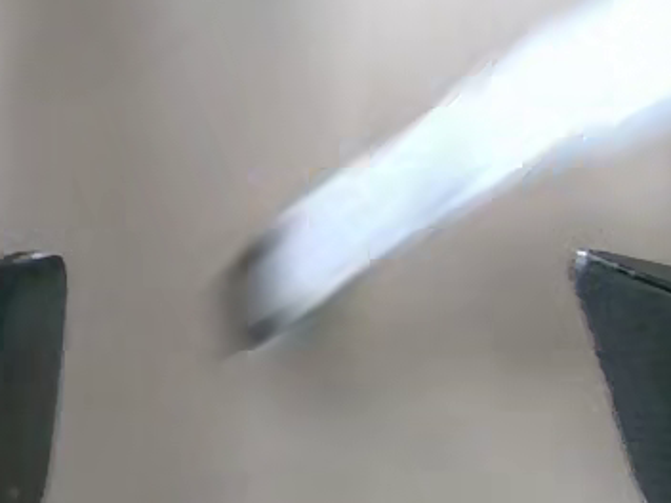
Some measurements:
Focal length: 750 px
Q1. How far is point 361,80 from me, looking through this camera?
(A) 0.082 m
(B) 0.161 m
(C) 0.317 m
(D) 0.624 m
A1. B

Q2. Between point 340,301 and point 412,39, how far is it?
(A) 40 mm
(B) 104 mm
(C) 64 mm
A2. C

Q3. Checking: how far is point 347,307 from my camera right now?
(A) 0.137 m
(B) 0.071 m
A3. A

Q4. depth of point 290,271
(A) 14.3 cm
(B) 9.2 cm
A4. A

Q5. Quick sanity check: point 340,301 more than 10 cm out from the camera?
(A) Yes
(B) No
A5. A

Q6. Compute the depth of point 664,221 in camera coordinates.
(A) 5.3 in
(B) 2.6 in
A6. A

